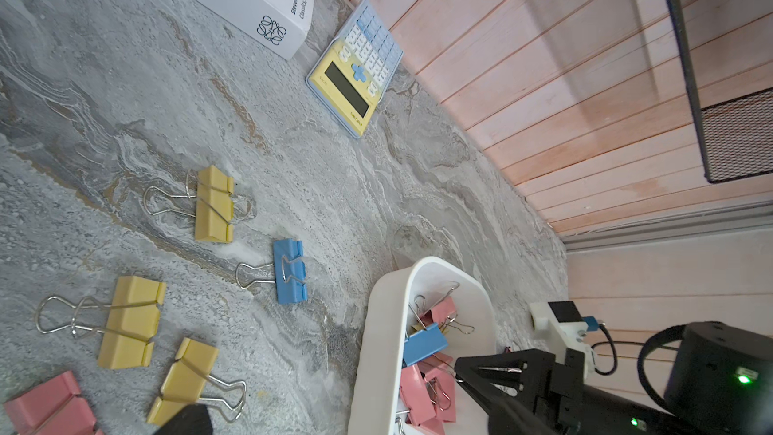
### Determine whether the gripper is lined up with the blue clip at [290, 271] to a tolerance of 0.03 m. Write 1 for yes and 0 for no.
0

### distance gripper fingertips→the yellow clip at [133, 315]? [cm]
15.5 cm.

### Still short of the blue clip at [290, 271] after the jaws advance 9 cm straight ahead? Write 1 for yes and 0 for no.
1

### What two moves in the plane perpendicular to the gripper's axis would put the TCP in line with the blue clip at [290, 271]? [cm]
Left 4.9 cm, then down 4.3 cm.

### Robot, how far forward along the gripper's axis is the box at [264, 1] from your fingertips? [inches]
9.3 in.

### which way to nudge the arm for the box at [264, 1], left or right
Left.

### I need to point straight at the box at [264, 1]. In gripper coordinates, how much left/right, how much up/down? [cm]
Left 6.9 cm, then up 14.3 cm.

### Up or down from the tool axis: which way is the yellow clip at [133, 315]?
Down.

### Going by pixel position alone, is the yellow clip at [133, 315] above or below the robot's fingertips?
Above.

